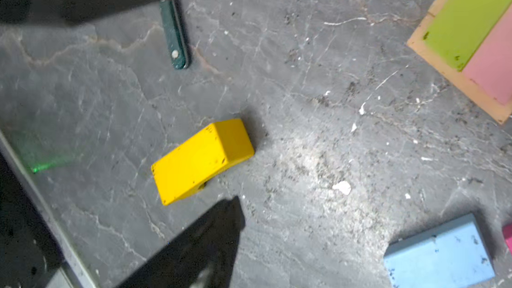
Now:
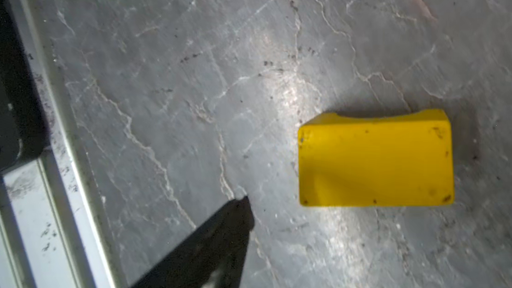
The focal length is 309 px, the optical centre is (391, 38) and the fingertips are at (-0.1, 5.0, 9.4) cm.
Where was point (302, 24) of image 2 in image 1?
[161, 114]
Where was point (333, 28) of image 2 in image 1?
[176, 107]
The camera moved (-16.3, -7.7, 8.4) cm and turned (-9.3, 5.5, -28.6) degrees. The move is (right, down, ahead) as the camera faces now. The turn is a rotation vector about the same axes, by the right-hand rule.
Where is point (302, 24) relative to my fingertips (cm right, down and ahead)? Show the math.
In image 1: (161, 114)
Lens distortion: small
With the camera's turn undone = (161, 114) rotated by (9.3, -5.5, 28.6) degrees = (114, -68)
Shift in x = 114 - 302 = -188 px
Pixels from centre = 114 - 391 = -277 px
Depth = (focal length · move right - pixels from centre · move ahead) / shift = (309 · (-16.3) - (-277) · 8.4) / (-188) = (-5036.7 - (-2326.8)) / (-188) = -2709.9 / (-188) = 14.4 cm
Right of the camera = (x - centre x) · depth / focal length = (302 - 391) · 14.4 / 309 = -4.1 cm
Down from the camera = (y - centre y) · depth / focal length = (24 - 38) · 14.4 / 309 = -0.7 cm
Offset = (right, down, depth) - fingertips = (-4.1, -0.7, 14.4) - (-0.1, 5.0, 9.4) = (-4.0, -5.7, 5.0) cm
If I closed now, would that point be between the fingertips? no
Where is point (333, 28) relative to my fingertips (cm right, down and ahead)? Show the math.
In image 1: (176, 107)
Lens distortion: small
With the camera's turn undone = (176, 107) rotated by (9.3, -5.5, 28.6) degrees = (133, -66)
Shift in x = 133 - 333 = -200 px
Pixels from centre = 133 - 391 = -258 px
Depth = (focal length · move right - pixels from centre · move ahead) / shift = (309 · (-16.3) - (-258) · 8.4) / (-200) = (-5036.7 - (-2167.2)) / (-200) = -2869.5 / (-200) = 14.3 cm
Right of the camera = (x - centre x) · depth / focal length = (333 - 391) · 14.3 / 309 = -2.7 cm
Down from the camera = (y - centre y) · depth / focal length = (28 - 38) · 14.3 / 309 = -0.5 cm
Offset = (right, down, depth) - fingertips = (-2.7, -0.5, 14.3) - (-0.1, 5.0, 9.4) = (-2.6, -5.5, 4.9) cm
If I closed now, would that point be between the fingertips? no
